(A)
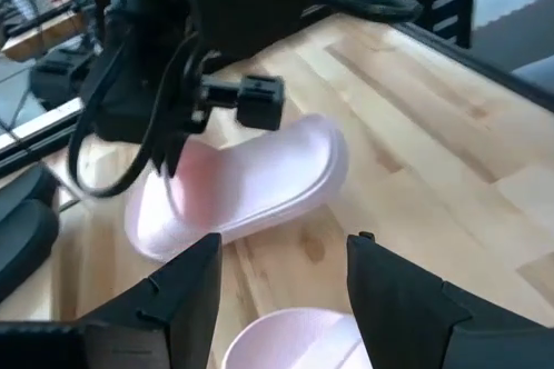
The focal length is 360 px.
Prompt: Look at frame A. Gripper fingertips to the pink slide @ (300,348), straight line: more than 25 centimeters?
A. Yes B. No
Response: B

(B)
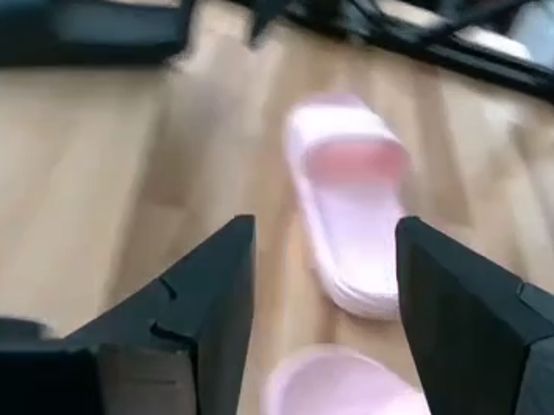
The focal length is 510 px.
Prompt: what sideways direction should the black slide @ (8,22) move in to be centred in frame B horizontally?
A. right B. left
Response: A

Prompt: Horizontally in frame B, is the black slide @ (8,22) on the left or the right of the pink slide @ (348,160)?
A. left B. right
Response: A

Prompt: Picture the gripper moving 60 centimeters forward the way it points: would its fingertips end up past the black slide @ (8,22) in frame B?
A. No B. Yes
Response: B

